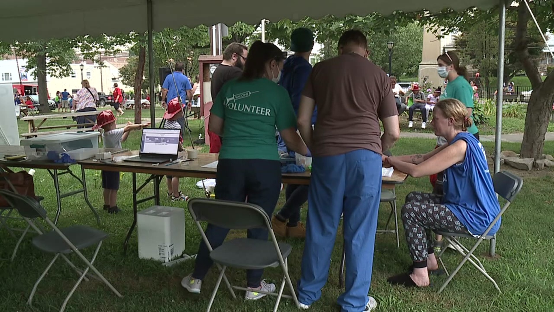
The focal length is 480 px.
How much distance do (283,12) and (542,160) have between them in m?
5.06

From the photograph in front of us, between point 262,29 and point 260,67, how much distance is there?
8316 millimetres

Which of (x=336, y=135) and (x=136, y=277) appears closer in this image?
(x=336, y=135)

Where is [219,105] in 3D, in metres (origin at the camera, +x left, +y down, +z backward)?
(0.34, -0.30, -2.83)

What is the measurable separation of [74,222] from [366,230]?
11.1 ft

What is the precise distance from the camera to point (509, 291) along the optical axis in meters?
3.09

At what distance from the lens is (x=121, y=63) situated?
255ft

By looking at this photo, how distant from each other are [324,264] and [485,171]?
116 cm

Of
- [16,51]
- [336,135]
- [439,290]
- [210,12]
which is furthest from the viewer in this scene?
[16,51]

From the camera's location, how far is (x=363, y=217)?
2.67m

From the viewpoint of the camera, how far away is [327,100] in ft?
8.62

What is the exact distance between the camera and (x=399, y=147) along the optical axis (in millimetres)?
9344

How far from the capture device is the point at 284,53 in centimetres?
305

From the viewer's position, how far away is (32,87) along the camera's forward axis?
39.8m

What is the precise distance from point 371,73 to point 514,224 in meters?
2.82

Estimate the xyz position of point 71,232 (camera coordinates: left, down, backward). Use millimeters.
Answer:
(1323, 493, -3076)

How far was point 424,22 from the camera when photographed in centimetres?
737

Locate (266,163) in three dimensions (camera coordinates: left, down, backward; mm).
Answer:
(61, 42, -2742)

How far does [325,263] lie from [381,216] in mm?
2262

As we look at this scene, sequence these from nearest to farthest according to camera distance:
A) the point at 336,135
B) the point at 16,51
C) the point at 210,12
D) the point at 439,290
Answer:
the point at 336,135, the point at 439,290, the point at 210,12, the point at 16,51

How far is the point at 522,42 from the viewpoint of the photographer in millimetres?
6719

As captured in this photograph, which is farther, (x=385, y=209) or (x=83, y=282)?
(x=385, y=209)

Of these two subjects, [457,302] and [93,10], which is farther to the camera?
[93,10]
